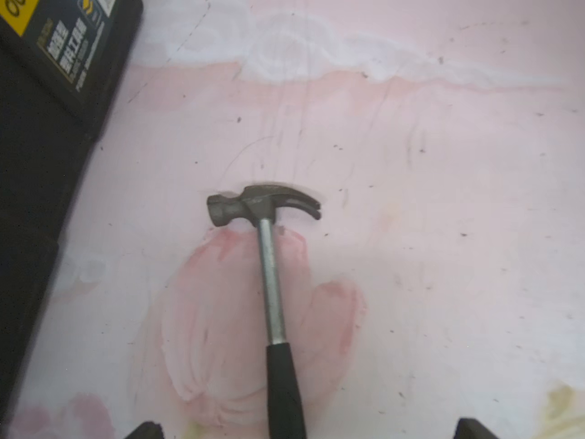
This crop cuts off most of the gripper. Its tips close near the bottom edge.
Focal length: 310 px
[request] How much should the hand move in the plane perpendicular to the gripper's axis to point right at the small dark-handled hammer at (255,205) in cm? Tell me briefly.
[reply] Shift it 3.1 centimetres left and 3.8 centimetres up.
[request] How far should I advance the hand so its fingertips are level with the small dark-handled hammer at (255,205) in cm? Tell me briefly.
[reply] Still 10.8 centimetres.
